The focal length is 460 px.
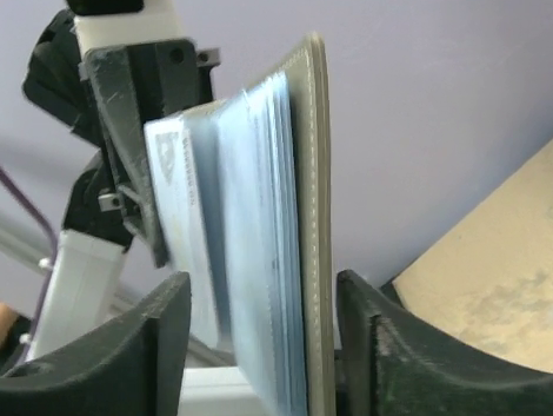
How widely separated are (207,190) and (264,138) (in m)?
0.051

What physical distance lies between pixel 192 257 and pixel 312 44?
0.333ft

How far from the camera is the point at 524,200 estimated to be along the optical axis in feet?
2.100

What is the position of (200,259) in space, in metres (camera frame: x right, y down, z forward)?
(-0.030, 0.020, 0.180)

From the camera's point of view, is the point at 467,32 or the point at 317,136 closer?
the point at 317,136

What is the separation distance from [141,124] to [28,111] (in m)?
0.478

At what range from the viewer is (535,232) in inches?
23.28

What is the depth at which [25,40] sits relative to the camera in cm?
59.1

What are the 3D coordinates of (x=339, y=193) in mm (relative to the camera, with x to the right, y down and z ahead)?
(98, -21, 727)

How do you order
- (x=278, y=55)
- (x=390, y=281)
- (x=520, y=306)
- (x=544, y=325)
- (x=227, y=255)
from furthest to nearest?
(x=390, y=281) > (x=278, y=55) > (x=520, y=306) > (x=544, y=325) > (x=227, y=255)

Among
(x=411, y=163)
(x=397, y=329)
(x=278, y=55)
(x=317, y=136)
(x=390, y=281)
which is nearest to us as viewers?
(x=397, y=329)

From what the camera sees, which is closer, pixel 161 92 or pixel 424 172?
pixel 161 92

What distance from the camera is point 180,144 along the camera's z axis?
17.7 centimetres

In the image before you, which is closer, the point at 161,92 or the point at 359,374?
the point at 359,374

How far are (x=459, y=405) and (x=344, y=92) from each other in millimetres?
639

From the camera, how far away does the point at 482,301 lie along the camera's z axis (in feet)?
1.940

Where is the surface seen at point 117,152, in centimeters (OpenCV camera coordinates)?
(-8.5, -2.9, 24.6)

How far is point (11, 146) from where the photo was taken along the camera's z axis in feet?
2.152

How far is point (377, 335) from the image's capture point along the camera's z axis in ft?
0.298

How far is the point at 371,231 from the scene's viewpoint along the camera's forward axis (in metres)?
0.759

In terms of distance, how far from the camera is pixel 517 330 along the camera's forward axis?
0.529 metres

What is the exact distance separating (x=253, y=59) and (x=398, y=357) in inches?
23.50

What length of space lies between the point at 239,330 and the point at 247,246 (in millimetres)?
39
